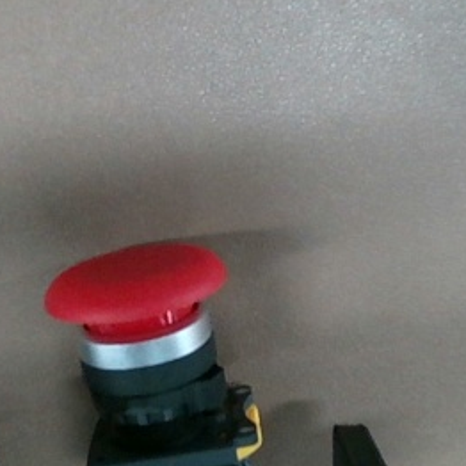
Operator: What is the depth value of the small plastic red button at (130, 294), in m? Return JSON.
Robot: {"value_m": 0.141}
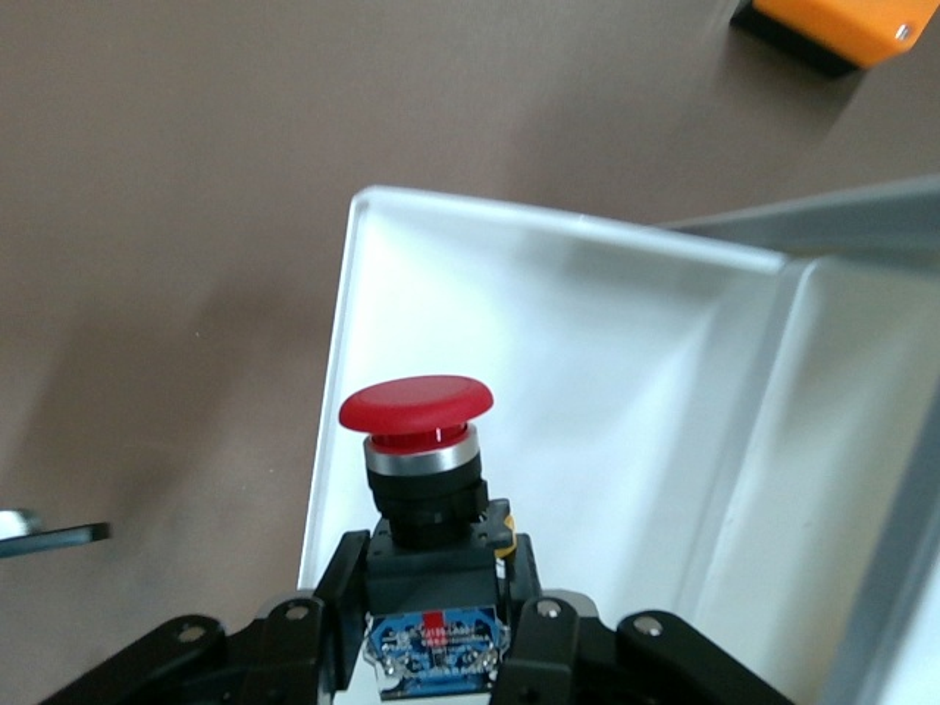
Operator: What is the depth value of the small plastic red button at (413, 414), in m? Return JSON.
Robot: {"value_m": 0.135}
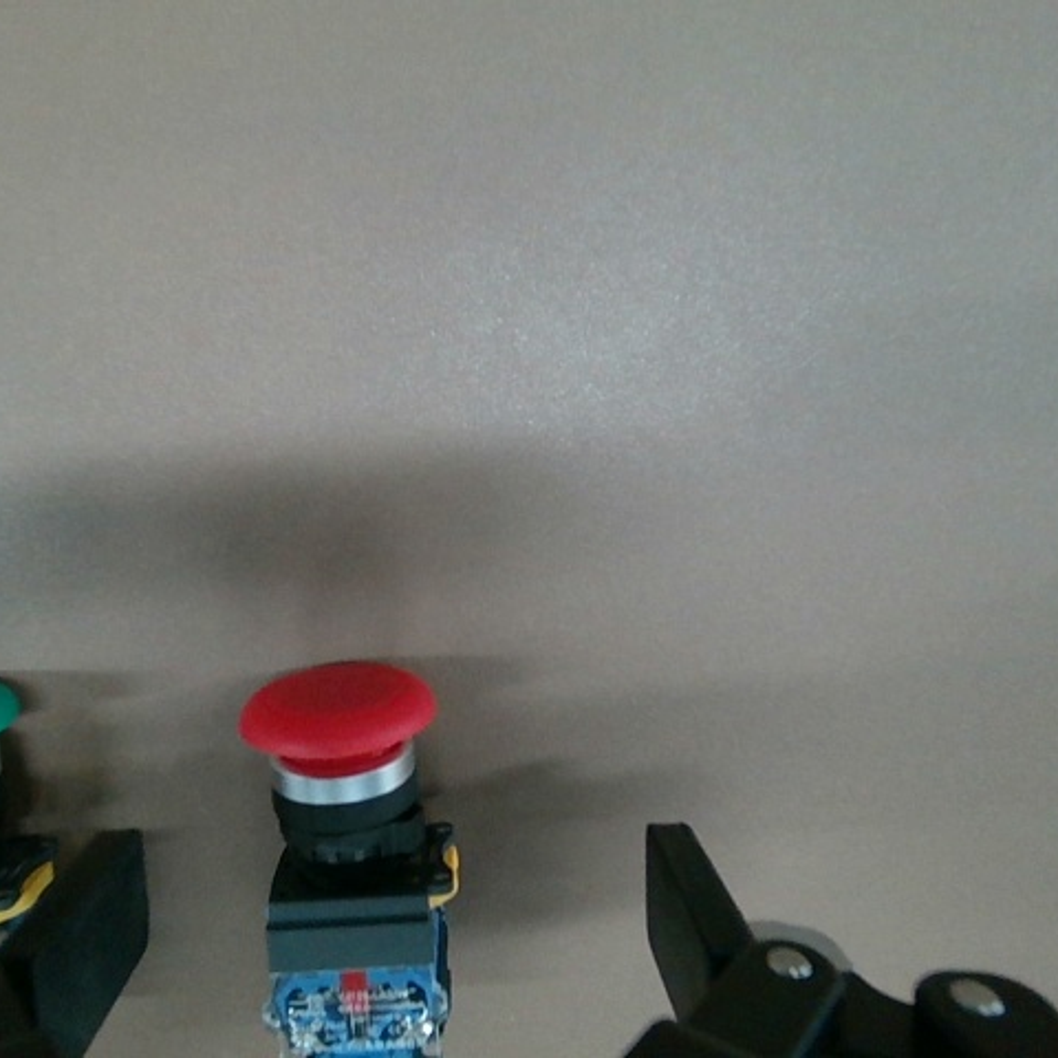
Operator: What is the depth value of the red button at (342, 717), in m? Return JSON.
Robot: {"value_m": 0.166}
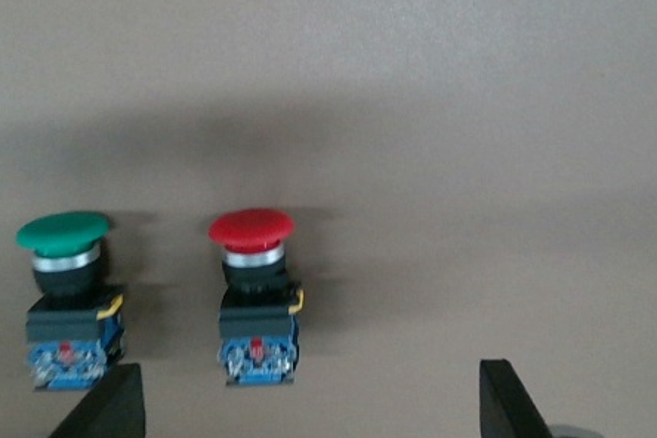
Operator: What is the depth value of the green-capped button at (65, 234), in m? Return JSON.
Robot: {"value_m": 0.256}
